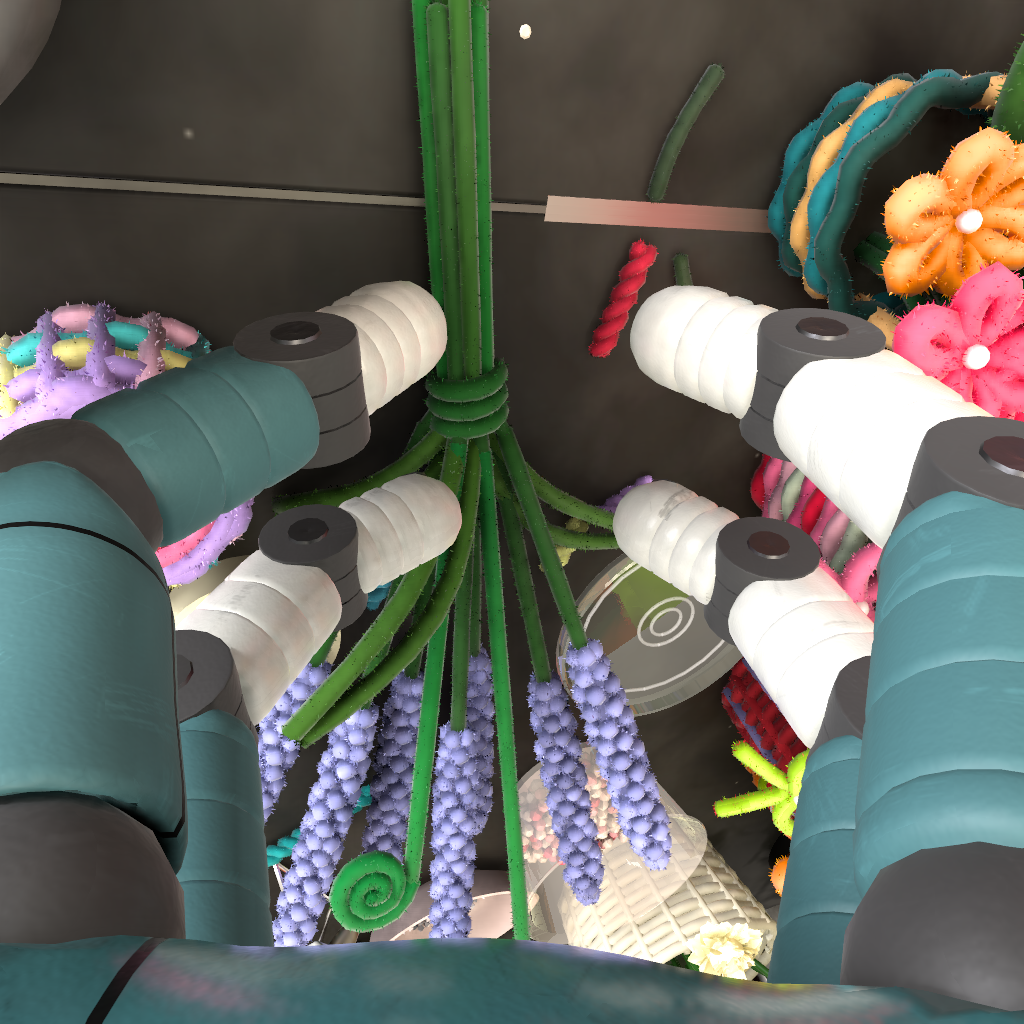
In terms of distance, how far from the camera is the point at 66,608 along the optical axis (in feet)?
0.195

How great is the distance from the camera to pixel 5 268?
5.71 inches

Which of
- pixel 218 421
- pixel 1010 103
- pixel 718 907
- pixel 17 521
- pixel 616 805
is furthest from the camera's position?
pixel 718 907

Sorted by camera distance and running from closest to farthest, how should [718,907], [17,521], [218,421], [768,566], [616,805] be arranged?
[17,521] < [218,421] < [768,566] < [616,805] < [718,907]

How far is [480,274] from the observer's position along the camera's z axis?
163mm

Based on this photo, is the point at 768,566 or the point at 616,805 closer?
the point at 768,566

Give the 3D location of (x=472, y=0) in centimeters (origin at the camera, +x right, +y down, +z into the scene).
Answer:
(-0.7, -9.2, 13.9)

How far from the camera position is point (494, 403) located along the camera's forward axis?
177 millimetres

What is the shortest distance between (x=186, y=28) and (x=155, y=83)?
11mm

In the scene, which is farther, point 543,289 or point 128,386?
point 543,289

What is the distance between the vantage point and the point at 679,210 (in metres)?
0.189

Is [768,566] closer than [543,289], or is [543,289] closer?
[768,566]

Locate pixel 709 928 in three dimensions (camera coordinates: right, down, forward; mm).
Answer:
(71, 149, 278)

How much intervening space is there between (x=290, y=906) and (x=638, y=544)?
0.167m

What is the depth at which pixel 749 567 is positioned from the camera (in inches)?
4.74

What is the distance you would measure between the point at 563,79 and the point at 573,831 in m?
0.202

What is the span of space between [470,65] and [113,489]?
106mm

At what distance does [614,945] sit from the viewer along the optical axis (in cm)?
32.3

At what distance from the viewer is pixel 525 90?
0.161 meters

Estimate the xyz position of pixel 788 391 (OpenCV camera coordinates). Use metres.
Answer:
(0.035, -0.015, 0.099)

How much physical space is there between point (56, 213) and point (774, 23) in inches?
6.10

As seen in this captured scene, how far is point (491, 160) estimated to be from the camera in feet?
0.545

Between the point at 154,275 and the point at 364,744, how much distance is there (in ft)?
0.422
